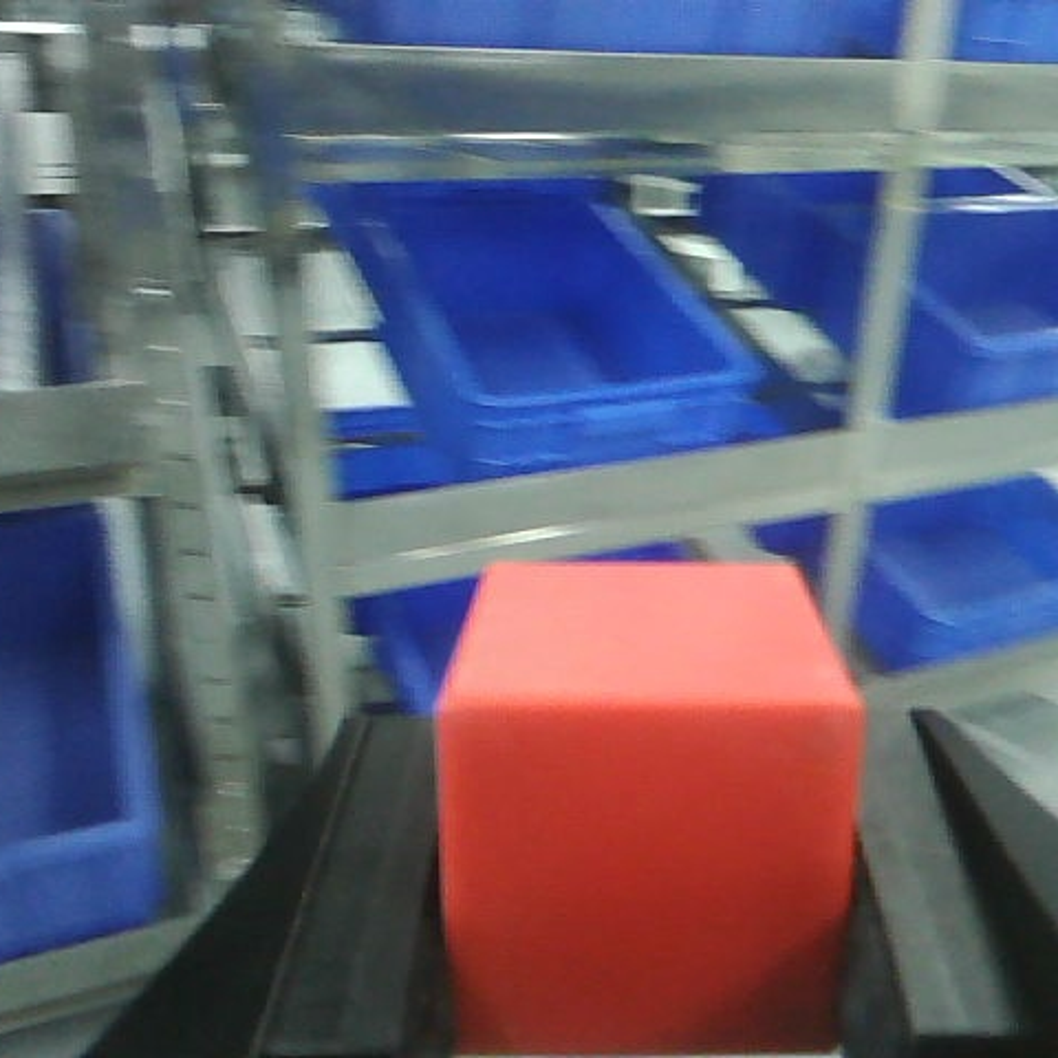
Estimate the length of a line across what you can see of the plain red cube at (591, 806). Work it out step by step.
Real size: about 3.3 cm
Opposite edges: (439, 806), (858, 806)
Size in pixels = 858 - 439 = 419 px
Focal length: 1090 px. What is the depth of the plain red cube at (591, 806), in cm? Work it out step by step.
Depth = focal length * real size / size in pixels = 1090 * 3.3 / 419 = 8.6 cm
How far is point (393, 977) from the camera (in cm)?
7.6
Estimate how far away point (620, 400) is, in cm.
105.8
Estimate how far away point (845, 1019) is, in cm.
7.1
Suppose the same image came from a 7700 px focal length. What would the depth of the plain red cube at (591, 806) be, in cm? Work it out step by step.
Depth = focal length * real size / size in pixels = 7700 * 3.3 / 419 = 60.6 cm
